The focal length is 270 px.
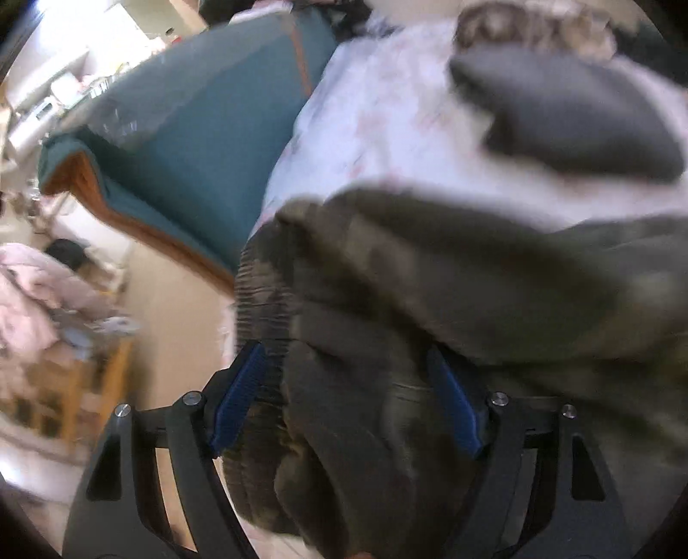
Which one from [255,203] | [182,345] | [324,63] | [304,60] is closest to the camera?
[255,203]

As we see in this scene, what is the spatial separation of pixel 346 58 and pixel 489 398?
0.75 meters

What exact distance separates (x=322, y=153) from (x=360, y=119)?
0.282 feet

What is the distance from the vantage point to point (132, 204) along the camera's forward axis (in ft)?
0.41

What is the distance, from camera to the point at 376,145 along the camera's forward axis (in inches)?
9.29

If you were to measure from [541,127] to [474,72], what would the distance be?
0.09 meters

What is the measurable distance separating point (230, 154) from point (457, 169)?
0.633 feet

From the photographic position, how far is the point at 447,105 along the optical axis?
0.810 feet

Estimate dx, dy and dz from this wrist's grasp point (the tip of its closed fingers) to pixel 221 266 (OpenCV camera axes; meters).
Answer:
(-0.097, -0.044, 0.062)

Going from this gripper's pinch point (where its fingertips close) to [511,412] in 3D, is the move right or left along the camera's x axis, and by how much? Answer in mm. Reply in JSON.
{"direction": "right", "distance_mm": 51}

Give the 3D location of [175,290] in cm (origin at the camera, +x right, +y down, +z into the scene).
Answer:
(-82.3, 6.5, 110.2)

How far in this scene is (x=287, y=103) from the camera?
0.30 metres

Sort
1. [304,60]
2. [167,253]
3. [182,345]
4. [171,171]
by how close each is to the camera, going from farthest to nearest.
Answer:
[182,345], [304,60], [167,253], [171,171]

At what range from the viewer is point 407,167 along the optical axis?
20.8 cm

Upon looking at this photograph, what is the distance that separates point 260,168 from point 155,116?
0.13 metres

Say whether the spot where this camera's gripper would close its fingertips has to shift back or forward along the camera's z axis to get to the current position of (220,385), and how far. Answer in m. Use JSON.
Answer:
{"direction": "back", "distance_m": 0.053}

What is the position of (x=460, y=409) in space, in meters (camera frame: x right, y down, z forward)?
(0.037, 0.042, 0.072)

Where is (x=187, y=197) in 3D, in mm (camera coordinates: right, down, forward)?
(-108, -55, 153)

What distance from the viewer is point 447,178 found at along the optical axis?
191 mm

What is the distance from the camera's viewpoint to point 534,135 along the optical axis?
0.456 feet

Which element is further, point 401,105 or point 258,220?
point 401,105

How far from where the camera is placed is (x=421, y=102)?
26.9 centimetres

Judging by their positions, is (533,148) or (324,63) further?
(324,63)

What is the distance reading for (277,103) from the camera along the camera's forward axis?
27.9cm

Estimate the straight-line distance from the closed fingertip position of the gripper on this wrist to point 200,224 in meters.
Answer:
0.13

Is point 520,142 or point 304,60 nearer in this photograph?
point 520,142

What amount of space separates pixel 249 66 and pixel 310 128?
11.3cm
